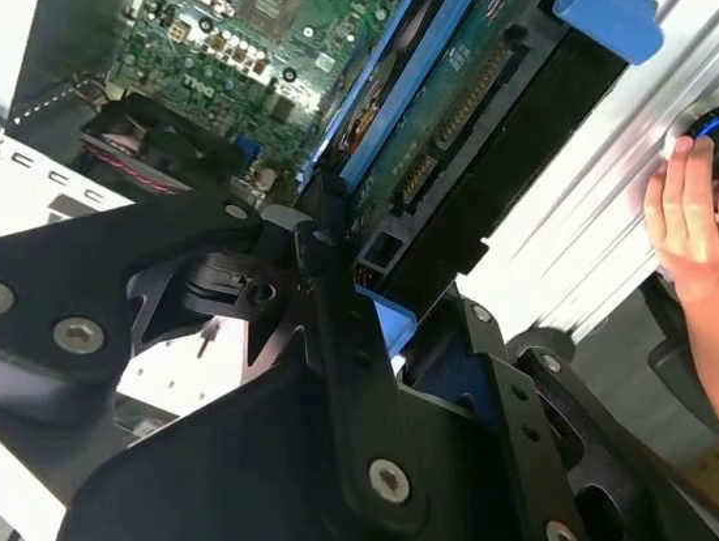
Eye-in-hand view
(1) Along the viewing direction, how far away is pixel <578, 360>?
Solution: 1.764 metres.
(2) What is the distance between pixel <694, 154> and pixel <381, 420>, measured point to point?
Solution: 0.456 metres.
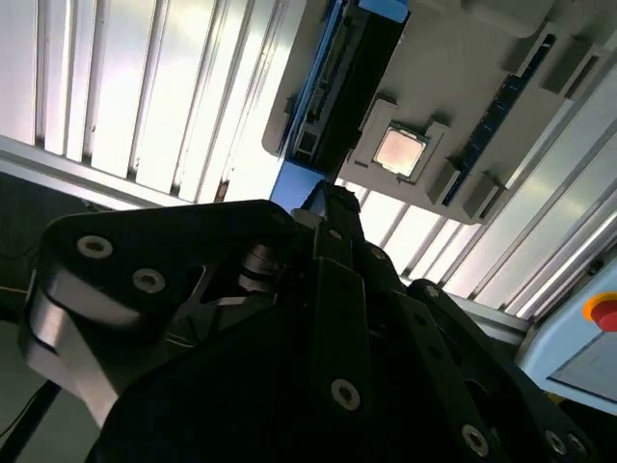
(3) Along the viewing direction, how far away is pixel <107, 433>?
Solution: 0.052 metres.
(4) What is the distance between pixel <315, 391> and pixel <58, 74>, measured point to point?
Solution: 0.344 metres.
